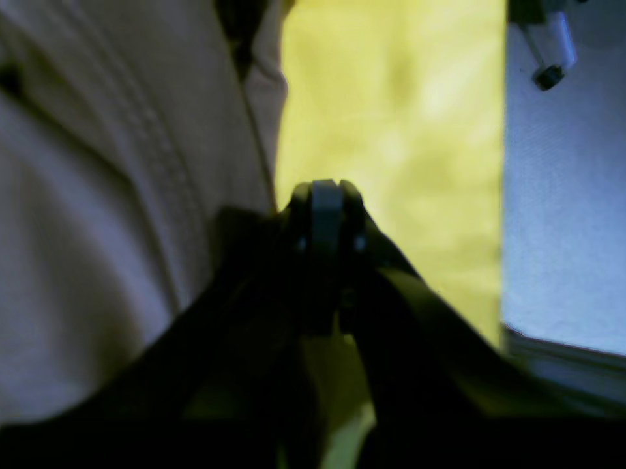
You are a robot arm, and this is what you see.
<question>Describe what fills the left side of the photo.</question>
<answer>It is a folded or crumpled piece of greyish-brown fabric.</answer>
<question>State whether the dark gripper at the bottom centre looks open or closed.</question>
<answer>Closed or nearly closed</answer>
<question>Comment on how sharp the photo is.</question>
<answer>The photo is blurry, with soft edges and little fine detail.</answer>
<question>Let me know the depth of the point at pixel (390, 129).</question>
<answer>13.3 centimeters</answer>
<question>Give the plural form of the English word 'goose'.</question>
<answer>The plural of 'goose' is 'geese'.</answer>
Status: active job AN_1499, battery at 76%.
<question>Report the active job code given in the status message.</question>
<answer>The active job code is AN_1499.</answer>
